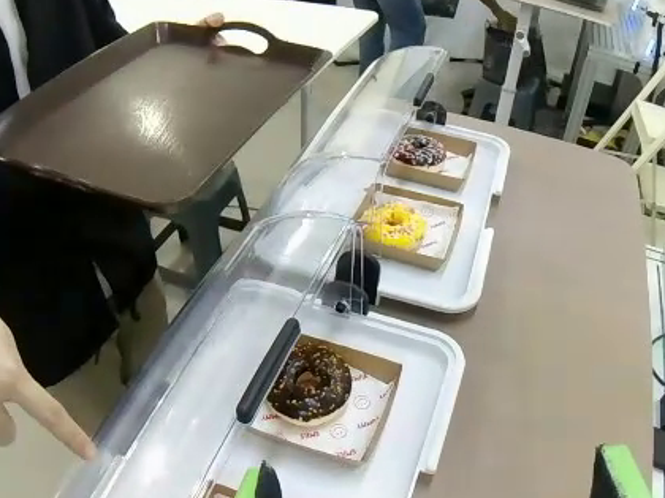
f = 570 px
1. Give me the range from the camera to pixel column 48, row 475.
about 1395 mm
2. So how far away from us is pixel column 51, row 154 in this picture?
about 521 mm
3. Let me check the distance from pixel column 379, row 482 to pixel column 523, row 435.
about 174 mm
4. Is pixel column 523, row 435 more than 240 mm from where the picture was taken?
yes
